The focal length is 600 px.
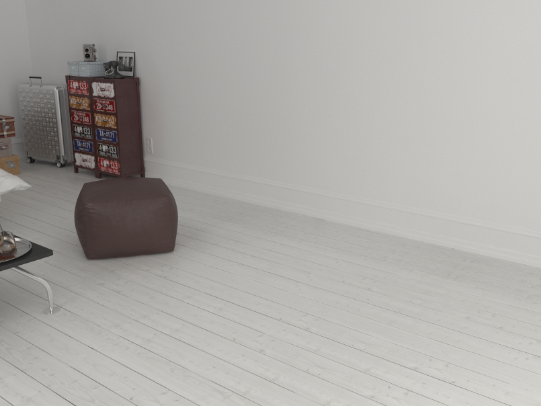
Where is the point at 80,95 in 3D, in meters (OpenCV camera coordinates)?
(-1.76, -1.00, 5.52)

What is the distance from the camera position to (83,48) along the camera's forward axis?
5.46 meters

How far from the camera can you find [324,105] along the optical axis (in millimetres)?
4198

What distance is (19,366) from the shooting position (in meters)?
2.42

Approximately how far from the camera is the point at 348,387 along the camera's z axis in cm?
228

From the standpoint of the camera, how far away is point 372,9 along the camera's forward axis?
3820mm

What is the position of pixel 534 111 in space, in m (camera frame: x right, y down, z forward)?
(1.47, -0.51, 3.34)

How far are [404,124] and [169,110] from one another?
2.25m

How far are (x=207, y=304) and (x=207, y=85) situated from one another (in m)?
2.39

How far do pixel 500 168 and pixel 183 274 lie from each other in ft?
6.39

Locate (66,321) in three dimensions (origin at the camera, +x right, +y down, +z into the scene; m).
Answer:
(-0.97, 0.56, 2.81)

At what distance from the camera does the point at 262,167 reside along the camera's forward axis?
4.68 m

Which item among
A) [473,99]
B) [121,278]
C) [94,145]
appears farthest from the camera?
[94,145]

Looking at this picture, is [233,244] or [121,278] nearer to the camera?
[121,278]

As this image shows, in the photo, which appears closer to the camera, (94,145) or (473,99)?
(473,99)

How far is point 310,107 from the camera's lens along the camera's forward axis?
428cm

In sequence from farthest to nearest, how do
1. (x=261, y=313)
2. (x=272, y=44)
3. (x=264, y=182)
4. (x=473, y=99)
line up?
(x=264, y=182) > (x=272, y=44) > (x=473, y=99) > (x=261, y=313)

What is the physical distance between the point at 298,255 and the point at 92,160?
280 cm

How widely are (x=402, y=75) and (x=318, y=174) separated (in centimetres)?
95

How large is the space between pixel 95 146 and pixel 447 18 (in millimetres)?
3400

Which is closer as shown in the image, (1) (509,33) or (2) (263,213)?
(1) (509,33)

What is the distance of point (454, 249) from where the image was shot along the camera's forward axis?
378 cm

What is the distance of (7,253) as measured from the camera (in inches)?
107
